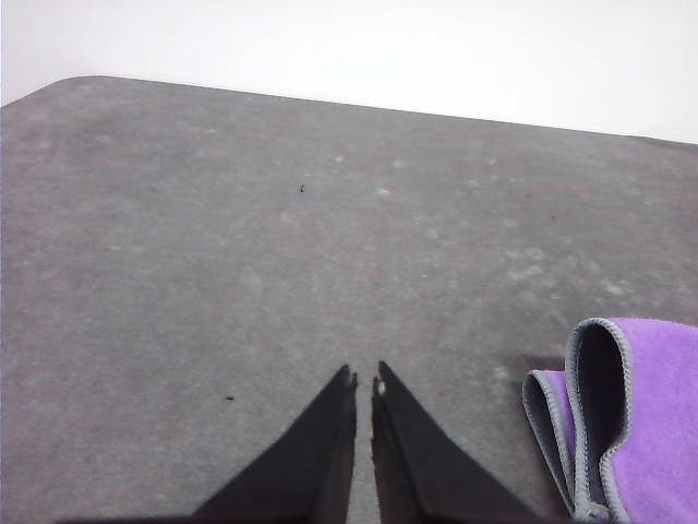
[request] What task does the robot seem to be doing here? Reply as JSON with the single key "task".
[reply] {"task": "handling a cloth, possibly folding or unfolding it"}
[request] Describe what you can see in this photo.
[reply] A mostly empty, mottled grey tabletop fills the view, with a plain white background behind it. A folded purple and grey cloth is partly visible at the lower right. The dark fingers of a gripper reach in from the bottom edge.
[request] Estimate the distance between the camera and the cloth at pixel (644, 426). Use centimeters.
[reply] 23.7
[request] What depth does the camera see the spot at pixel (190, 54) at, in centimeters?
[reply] 67.0
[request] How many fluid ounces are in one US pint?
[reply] 16 US fluid ounces
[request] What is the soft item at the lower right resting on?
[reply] A grey tabletop
